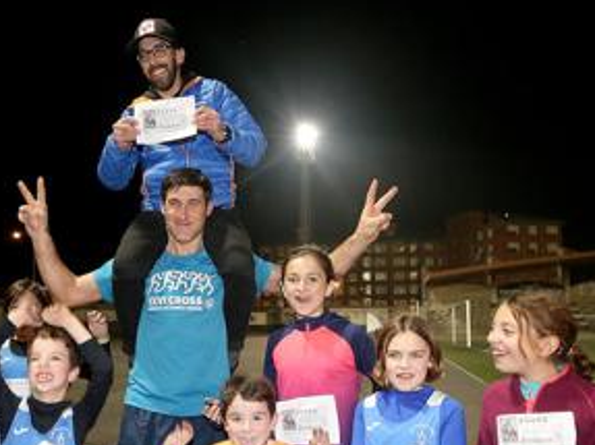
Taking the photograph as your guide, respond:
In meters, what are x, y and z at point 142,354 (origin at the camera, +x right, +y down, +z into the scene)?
(-0.76, 0.65, 3.25)

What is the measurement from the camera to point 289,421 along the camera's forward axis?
3.45m

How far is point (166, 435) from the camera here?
3165 mm

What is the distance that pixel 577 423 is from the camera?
10.6ft

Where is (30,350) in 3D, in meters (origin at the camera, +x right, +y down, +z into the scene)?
(-1.32, 0.63, 3.23)

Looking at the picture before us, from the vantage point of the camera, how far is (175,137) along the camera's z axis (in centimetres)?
340

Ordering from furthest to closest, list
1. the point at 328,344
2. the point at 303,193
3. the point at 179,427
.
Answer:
the point at 303,193
the point at 328,344
the point at 179,427

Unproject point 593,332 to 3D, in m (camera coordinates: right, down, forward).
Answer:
(19.49, 7.41, 48.99)

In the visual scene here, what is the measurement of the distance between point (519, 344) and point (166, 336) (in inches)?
65.5

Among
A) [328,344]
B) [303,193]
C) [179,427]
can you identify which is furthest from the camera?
[303,193]

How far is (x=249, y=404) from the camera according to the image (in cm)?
314

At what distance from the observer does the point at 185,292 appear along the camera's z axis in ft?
10.8

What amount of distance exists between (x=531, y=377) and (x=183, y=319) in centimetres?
168

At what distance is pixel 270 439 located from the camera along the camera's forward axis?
336 cm

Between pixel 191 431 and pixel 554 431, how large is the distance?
5.28 ft

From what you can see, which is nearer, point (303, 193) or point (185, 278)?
point (185, 278)

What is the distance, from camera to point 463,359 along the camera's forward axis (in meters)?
25.2

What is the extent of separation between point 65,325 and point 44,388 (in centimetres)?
33

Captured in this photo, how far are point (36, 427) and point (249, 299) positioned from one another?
121 cm

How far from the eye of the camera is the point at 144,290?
3.33 meters

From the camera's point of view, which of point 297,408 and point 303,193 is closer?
point 297,408

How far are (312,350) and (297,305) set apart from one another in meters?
0.25
